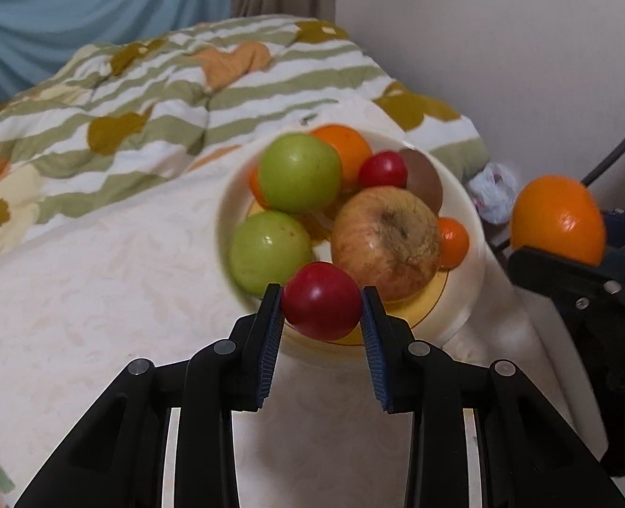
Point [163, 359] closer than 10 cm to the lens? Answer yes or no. No.
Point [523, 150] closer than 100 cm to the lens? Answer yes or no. Yes.
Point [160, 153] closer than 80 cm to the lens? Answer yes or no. Yes.
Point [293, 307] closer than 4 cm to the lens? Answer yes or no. No.
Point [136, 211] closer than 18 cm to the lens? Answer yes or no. No.
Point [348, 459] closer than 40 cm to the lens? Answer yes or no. Yes.
